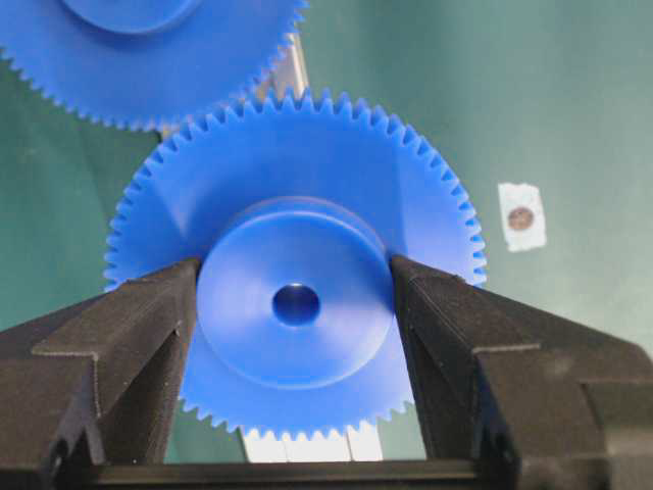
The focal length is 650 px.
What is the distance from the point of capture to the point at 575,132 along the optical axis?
28.9 cm

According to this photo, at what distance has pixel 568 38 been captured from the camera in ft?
0.906

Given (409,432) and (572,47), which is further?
(409,432)

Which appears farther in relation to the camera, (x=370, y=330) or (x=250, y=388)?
(x=250, y=388)

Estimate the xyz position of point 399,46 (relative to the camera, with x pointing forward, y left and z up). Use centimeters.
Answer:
(28.1, -3.7, 8.4)

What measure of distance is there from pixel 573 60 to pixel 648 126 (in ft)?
0.150

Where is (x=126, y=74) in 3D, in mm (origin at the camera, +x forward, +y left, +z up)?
(245, 71, 63)

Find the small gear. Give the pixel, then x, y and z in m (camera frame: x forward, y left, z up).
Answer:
(305, 164), at (0.165, 0.002, 0.019)

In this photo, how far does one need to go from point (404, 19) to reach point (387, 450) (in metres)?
0.217

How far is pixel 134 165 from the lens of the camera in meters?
0.304

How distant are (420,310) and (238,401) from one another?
0.068m

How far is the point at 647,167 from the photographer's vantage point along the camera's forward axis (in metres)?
0.292

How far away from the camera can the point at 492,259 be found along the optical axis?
1.021ft

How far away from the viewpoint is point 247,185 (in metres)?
0.167

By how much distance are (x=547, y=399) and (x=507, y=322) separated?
0.023m

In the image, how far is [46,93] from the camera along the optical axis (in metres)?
0.250

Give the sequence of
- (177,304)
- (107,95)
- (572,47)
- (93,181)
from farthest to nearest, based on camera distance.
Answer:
(93,181)
(572,47)
(107,95)
(177,304)

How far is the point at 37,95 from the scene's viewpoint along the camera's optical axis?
0.969ft
